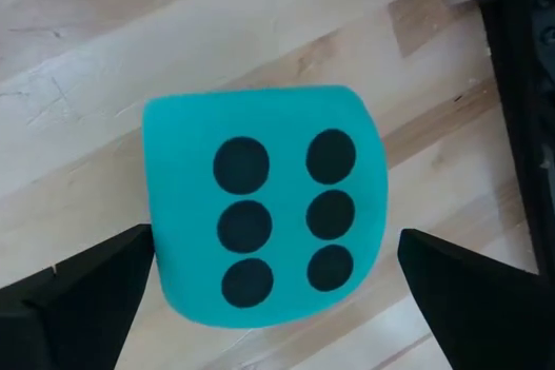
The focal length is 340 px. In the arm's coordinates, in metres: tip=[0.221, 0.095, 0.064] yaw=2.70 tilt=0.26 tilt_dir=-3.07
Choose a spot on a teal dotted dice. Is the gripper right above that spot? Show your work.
Teal dotted dice: at (266, 206)
Going straight down, the gripper lands at: (274, 234)
Gap right in the picture ≈ -0.002 m
Gap up in the picture ≈ 0.010 m
Picture right, in the arm's axes = (cos(yaw), sin(yaw)) = (cos(2.70), sin(2.70)) = (-0.904, 0.427)
Picture up, in the arm's axes = (-sin(yaw), cos(yaw)) = (-0.427, -0.904)
Move = gap right × picture right + gap up × picture up = -0.002 × (-0.904, 0.427) + 0.010 × (-0.427, -0.904) = (-0.002, -0.010) m
New position = tip + move = (0.221, 0.095) + (-0.002, -0.010) = (0.219, 0.085) m
Length of the move = √((-0.002)² + (-0.010)²) = 0.010 m
Lined up (within 0.02 m)? 0.010 < 0.02, so yes
